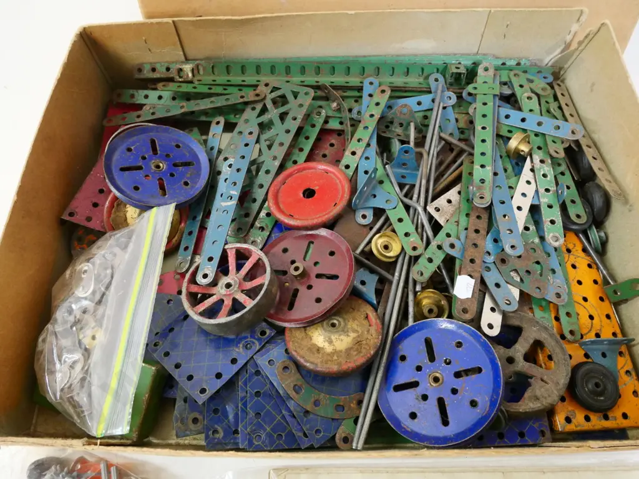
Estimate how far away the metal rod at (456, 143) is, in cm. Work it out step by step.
Edge pixels: (439, 134), (474, 151)
Physical span ≈ 3.1 cm
Span in pixels = √((474 − 439)² + (151 − 134)²) = 39 px
Focal length ≈ 440 px
Depth = focal length × physical span ÷ span in pixels = 440 × 3.1 ÷ 39 = 35.0 cm
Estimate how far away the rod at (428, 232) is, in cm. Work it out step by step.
Edge pixels: (386, 164), (453, 288)
Physical span ≈ 10.1 cm
Span in pixels = √((453 − 386)² + (288 − 164)²) = 141 px
Depth = focal length × physical span ÷ span in pixels = 440 × 10.1 ÷ 141 = 31.5 cm
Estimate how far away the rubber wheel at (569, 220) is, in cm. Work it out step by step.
Edge pixels: (581, 198), (581, 231)
Physical span ≈ 2.5 cm
Span in pixels = 231 − 198 = 33 px
Depth = focal length × physical span ÷ span in pixels = 440 × 2.5 ÷ 33 = 33.3 cm
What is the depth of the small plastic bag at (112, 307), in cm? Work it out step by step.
Edge pixels: (144, 212), (97, 438)
Physical span ≈ 15.1 cm
Span in pixels = √((144 − 97)² + (438 − 212)²) = 231 px
Depth = focal length × physical span ÷ span in pixels = 440 × 15.1 ÷ 231 = 28.8 cm
